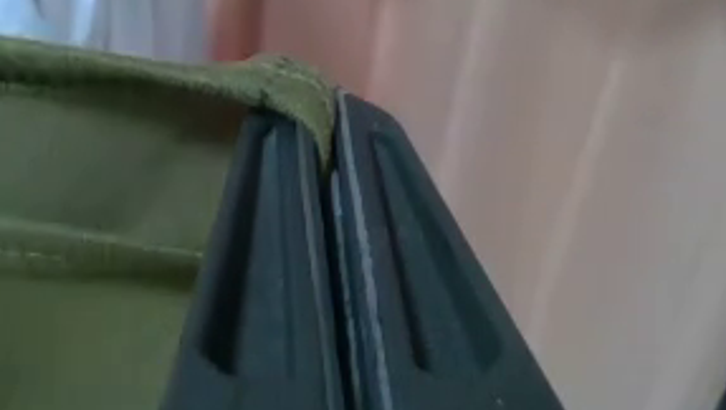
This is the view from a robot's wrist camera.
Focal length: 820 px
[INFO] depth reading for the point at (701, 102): 0.66 meters
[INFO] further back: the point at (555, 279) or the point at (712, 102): The point at (555, 279)
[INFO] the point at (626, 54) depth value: 0.66 meters
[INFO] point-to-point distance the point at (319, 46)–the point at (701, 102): 0.31 meters
